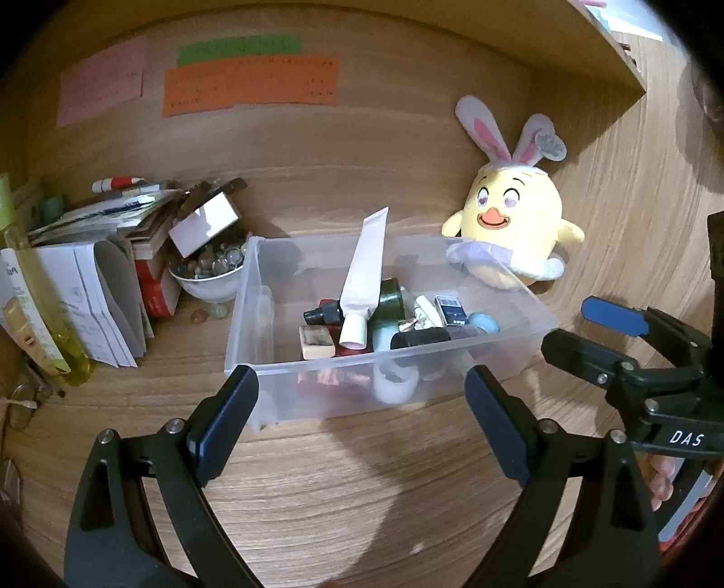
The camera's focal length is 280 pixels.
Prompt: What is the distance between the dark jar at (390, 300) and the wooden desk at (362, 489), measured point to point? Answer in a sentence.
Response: Measured in 3D, the distance from the dark jar at (390, 300) to the wooden desk at (362, 489) is 153 mm.

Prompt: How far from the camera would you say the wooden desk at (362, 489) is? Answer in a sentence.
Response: The camera's distance to the wooden desk at (362, 489) comes out to 153 mm.

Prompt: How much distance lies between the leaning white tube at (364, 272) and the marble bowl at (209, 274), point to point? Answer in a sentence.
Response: The direct distance between the leaning white tube at (364, 272) and the marble bowl at (209, 274) works out to 152 mm.

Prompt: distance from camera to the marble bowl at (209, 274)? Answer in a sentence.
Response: The camera sees the marble bowl at (209, 274) at a depth of 245 mm.

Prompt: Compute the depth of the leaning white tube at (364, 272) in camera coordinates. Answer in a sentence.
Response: The range from the camera to the leaning white tube at (364, 272) is 244 mm.

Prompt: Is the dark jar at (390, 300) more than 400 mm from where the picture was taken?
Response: Nope.

